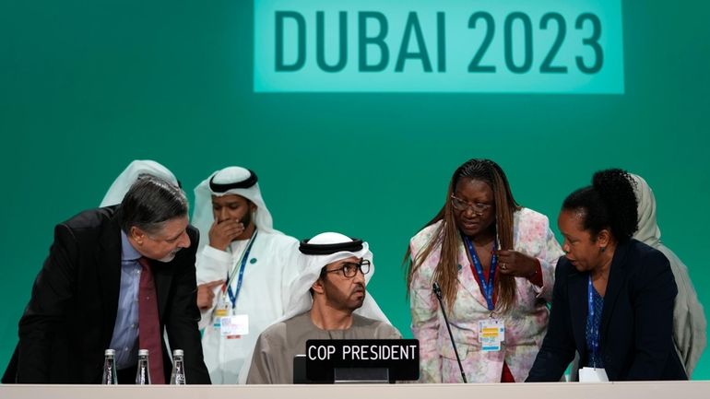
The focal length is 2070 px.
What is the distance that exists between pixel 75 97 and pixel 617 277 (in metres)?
4.79

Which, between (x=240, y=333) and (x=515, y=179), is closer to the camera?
(x=240, y=333)

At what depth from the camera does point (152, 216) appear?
21.2 ft

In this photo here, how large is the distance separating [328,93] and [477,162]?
3.17 meters

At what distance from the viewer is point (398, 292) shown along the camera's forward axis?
1078 cm

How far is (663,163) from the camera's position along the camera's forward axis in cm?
1081

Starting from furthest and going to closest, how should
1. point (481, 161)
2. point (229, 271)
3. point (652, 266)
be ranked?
point (229, 271) > point (481, 161) > point (652, 266)

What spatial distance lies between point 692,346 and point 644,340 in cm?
104

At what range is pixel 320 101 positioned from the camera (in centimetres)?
1072

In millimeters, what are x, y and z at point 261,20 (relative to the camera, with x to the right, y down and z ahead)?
(-482, -921, 10648)

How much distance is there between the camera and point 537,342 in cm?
750

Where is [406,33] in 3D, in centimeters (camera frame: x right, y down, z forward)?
(26, -85, 1063)

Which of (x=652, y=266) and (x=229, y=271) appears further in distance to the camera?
(x=229, y=271)

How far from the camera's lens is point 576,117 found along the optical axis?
35.3 feet

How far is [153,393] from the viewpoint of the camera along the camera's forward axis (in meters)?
4.37

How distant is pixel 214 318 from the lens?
9.13m

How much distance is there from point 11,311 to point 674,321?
4316mm

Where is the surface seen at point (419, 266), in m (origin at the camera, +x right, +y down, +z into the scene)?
(0.23, 0.25, 7.57)

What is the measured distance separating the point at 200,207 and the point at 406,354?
479 centimetres

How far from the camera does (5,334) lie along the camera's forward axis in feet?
34.8

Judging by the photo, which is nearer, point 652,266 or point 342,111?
point 652,266

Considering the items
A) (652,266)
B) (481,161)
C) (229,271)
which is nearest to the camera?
(652,266)

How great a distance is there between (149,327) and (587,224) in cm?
145
